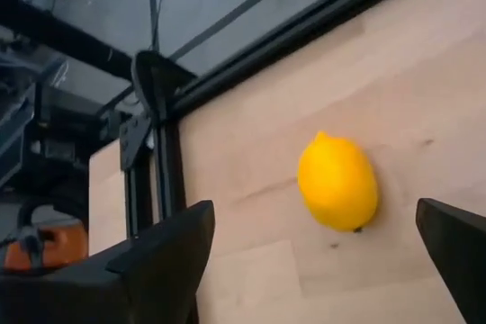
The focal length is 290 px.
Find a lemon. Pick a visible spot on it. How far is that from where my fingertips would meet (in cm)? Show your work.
Where the fingertips would meet: pixel (313, 215), depth ≈ 11.0 cm
Lemon: pixel (337, 181), depth ≈ 18.0 cm
Forward = object depth - fingertip depth = 18.0 - 11.0 = 7.0 cm
Right of the fingertips ≈ 2.1 cm
Down from the fingertips ≈ -0.9 cm
Distance = sqrt(forward^2 + right^2 + down^2) = sqrt(7.0^2 + 2.1^2 + (-0.9)^2) = 7.4 cm
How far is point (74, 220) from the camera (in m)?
1.684
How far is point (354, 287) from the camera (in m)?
0.207
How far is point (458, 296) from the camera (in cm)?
8.4
